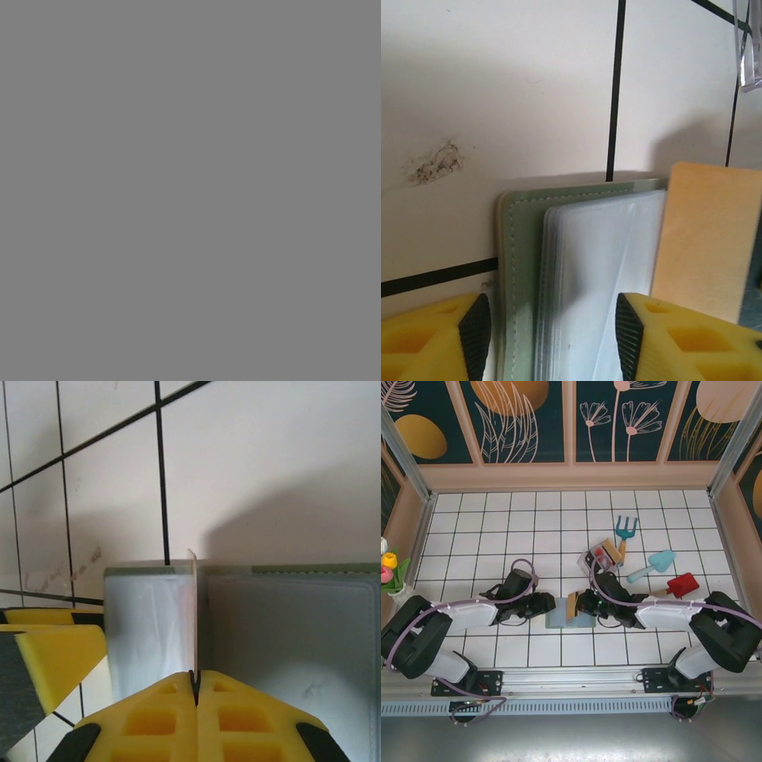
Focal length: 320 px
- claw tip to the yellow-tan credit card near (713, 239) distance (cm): 7.3
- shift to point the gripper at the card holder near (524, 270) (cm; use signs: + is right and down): (-0.8, -0.8)
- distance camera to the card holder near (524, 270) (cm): 9.6
